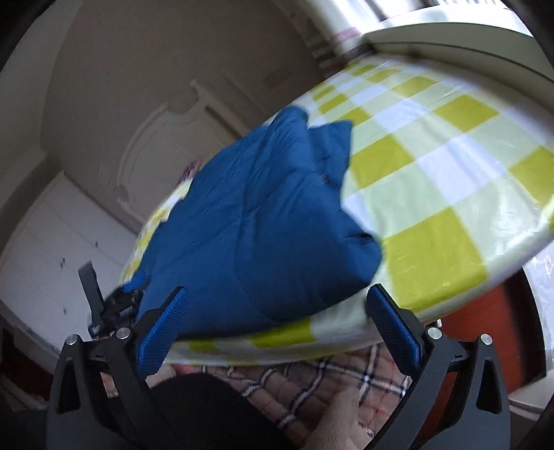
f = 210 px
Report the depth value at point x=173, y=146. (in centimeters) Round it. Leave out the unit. 134
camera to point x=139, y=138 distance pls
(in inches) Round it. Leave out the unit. 50
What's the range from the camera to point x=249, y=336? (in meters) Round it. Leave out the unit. 0.15
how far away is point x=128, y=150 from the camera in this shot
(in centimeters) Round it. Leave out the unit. 134
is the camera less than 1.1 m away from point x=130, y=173 No
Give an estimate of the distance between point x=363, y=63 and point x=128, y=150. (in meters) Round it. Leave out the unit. 1.74
